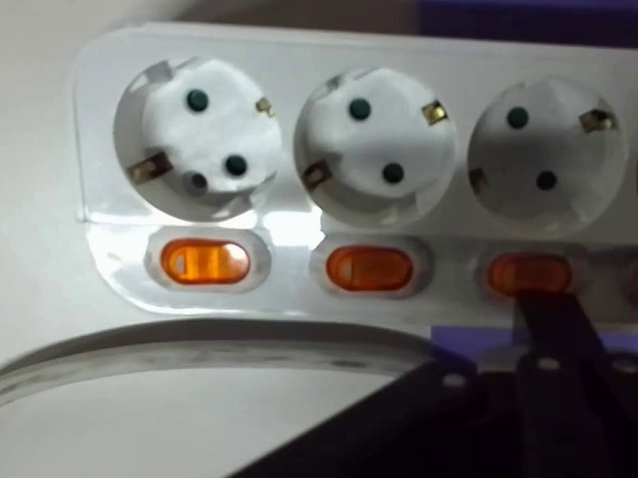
Prompt: depth check: the surface at (471, 382) beyond the surface at (346, 95)? Return a boolean.
Response: false

Prompt: Length of the straight line joining the surface at (346, 95) and the surface at (220, 106)?
Response: 3.3 centimetres

Prompt: What's the depth to the surface at (344, 340)?
Response: 21.4 centimetres

Prompt: depth from camera for the surface at (253, 175)
Response: 18.7 centimetres

Prompt: What's the camera's distance to the surface at (219, 400)?
Response: 23.0 centimetres

Prompt: what is distance of the surface at (232, 239) to the camera
Response: 17.7 centimetres

Prompt: Next, the distance between the surface at (232, 239) and the surface at (344, 340).
Response: 5.7 centimetres

Prompt: Could you tell me how far apart the surface at (219, 400) and the surface at (471, 382) really are?
Response: 13.0 centimetres

